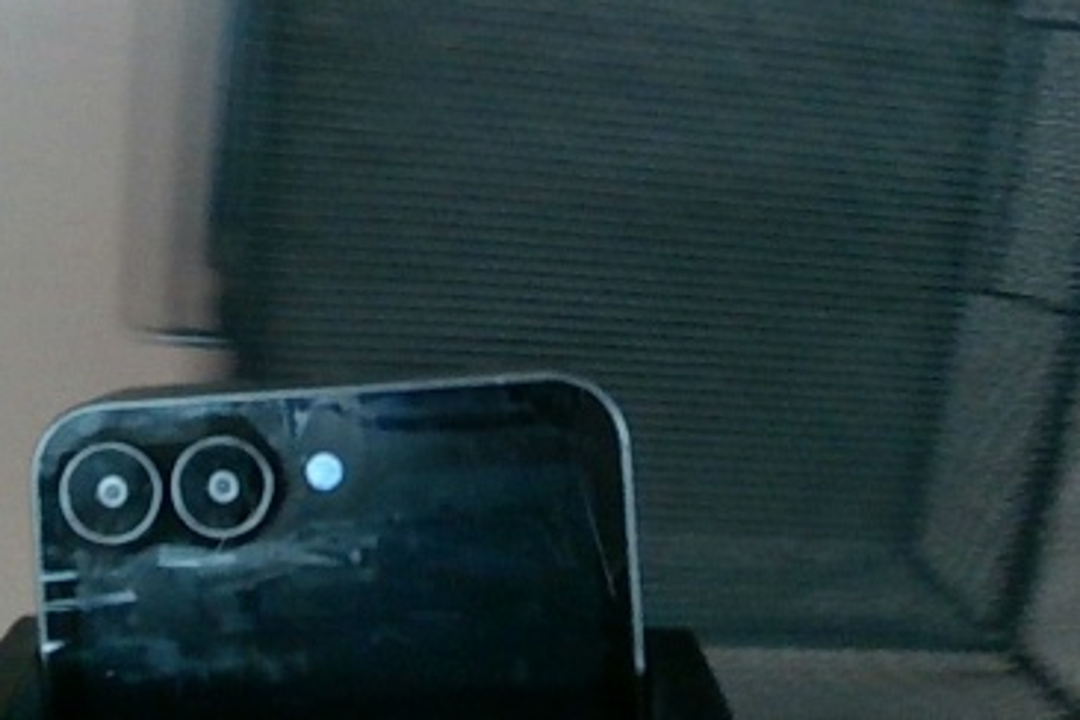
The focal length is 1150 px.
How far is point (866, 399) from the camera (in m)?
0.390
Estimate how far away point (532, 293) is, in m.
0.366
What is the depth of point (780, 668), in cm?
33.3
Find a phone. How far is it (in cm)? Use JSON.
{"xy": [346, 630], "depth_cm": 14.0}
